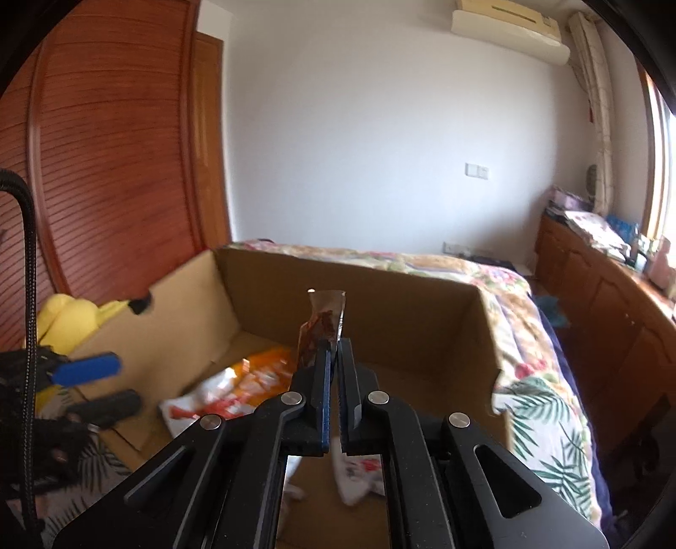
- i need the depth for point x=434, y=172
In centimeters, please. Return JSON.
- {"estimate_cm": 157}
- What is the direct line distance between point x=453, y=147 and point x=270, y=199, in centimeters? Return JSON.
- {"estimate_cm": 144}
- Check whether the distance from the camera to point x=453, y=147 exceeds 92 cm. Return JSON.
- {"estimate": true}
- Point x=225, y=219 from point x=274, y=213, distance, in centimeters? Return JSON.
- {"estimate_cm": 44}
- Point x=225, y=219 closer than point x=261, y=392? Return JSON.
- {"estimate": false}
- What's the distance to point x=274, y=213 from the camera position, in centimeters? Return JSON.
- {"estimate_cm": 204}
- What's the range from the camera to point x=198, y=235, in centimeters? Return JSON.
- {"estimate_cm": 110}
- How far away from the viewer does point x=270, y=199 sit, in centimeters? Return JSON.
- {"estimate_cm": 198}
